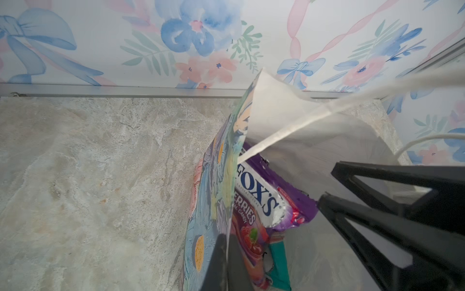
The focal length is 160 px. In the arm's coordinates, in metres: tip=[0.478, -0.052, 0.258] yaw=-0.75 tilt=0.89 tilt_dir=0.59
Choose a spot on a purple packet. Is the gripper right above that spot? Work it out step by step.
Purple packet: at (262, 199)
Spot straight below the gripper: (191, 228)
Error right in the picture ~ 0.048 m
Error up in the picture ~ 0.029 m
Picture right, in the arm's axes = (cos(yaw), sin(yaw)) = (cos(-0.75), sin(-0.75)) = (0.732, -0.682)
Picture up, in the arm's axes = (-sin(yaw), cos(yaw)) = (0.682, 0.732)
Move = error right * picture right + error up * picture up = 0.048 * (0.732, -0.682) + 0.029 * (0.682, 0.732) = (0.055, -0.012) m
Target = tip + move = (0.478, -0.052) + (0.055, -0.012) = (0.533, -0.064) m
Length of the move = sqrt(0.055**2 + (-0.012)**2) = 0.056 m
Lined up (within 0.02 m)? 0.056 >= 0.02, so no
